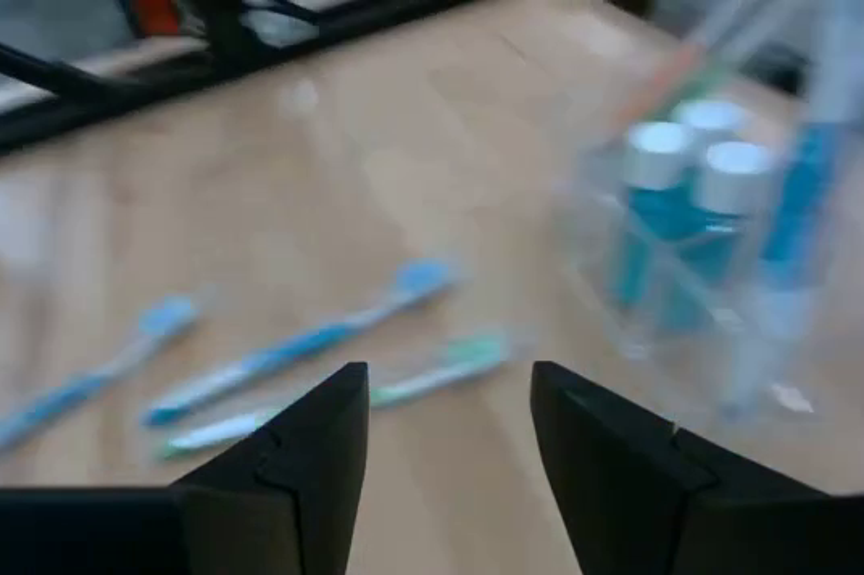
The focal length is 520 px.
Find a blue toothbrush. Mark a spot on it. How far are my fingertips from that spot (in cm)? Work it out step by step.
Where the fingertips would meet: pixel (450, 381), depth ≈ 10.9 cm
Blue toothbrush: pixel (426, 276), depth ≈ 30.1 cm
Ahead = object depth − fingertip depth = 30.1 − 10.9 = 19.2 cm
Right of the fingertips ≈ 0.5 cm
Down from the fingertips ≈ -2.8 cm
Straight-line distance = √(ahead² + right² + down²) = √(19.2² + 0.5² + (-2.8)²) = 19.4 cm
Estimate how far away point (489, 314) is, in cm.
28.8
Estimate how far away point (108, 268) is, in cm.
37.0
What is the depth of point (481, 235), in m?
0.330
